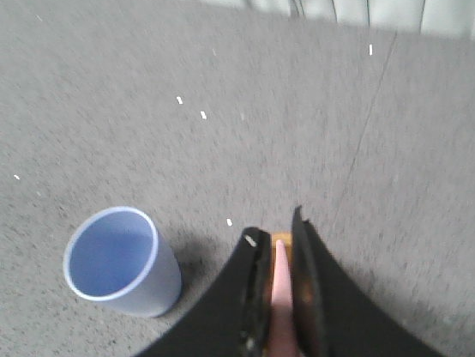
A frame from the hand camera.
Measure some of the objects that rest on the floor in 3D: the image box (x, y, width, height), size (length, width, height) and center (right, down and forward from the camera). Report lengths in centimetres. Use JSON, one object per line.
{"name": "light blue cup", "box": [63, 207, 119, 111], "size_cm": [7.7, 7.6, 10.7], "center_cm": [-9.1, 8.5, 40.9]}

